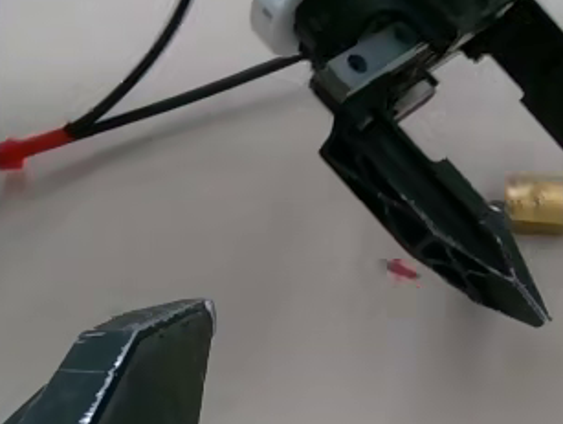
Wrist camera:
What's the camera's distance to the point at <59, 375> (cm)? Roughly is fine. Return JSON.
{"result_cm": 7}
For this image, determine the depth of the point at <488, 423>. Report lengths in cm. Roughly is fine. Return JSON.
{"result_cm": 21}
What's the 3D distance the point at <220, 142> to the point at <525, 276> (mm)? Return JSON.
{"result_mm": 158}
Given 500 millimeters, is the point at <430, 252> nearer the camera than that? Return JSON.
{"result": true}
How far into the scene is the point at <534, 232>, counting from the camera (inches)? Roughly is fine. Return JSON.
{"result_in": 10}
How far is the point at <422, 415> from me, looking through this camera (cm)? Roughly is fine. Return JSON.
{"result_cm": 22}
